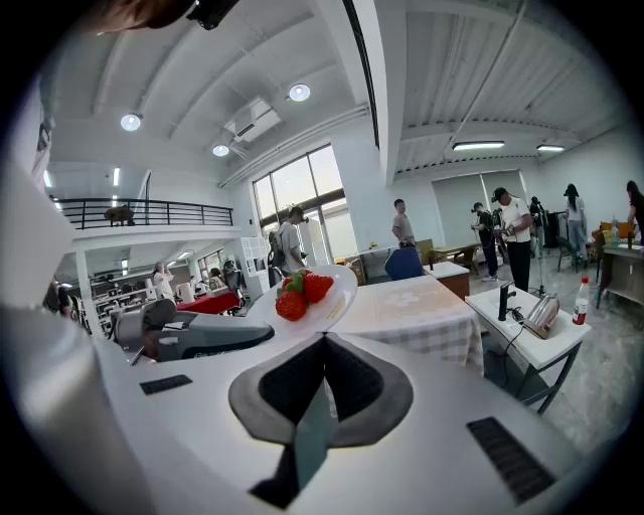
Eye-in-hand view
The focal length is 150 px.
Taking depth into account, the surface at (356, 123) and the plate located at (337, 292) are 5.56 m apart.
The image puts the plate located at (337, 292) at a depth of 0.17 m.
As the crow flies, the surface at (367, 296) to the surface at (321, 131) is 5.13 m.
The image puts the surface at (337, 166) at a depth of 4.12 m.
